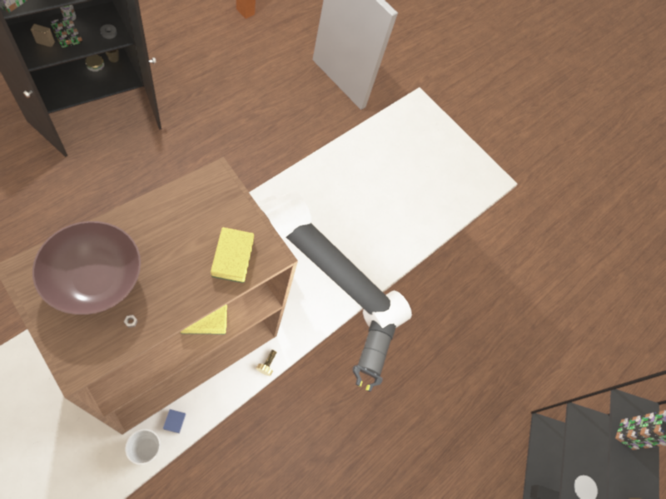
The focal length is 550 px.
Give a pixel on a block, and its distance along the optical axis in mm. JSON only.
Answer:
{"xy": [174, 421], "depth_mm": 1454}

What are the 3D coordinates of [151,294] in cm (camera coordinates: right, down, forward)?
(-34.3, 8.6, 103.6)

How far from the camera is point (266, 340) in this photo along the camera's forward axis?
159.9 centimetres

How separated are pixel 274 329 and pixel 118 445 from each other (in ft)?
1.64

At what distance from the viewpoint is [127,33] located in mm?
2578

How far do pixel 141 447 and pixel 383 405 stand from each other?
1172mm

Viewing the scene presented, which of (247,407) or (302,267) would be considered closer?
(302,267)

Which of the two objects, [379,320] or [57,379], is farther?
[379,320]

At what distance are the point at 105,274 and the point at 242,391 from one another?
63.9cm

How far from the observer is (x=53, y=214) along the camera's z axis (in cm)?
245.7

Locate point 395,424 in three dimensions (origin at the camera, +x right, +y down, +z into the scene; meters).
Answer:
(0.266, 0.742, 2.324)

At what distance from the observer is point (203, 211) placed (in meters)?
1.13

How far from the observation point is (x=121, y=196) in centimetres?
254.8

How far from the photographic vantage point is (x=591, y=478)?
6.786ft

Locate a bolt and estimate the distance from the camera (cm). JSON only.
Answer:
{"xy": [267, 363], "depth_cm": 155.0}

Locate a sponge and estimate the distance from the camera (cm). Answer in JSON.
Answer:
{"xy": [232, 255], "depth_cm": 106.9}

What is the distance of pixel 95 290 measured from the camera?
1.02m

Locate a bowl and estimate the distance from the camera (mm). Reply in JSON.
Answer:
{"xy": [86, 268], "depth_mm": 1032}

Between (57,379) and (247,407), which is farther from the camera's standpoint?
(247,407)

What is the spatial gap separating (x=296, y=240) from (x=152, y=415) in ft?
2.01

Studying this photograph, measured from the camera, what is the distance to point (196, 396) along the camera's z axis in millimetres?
1512
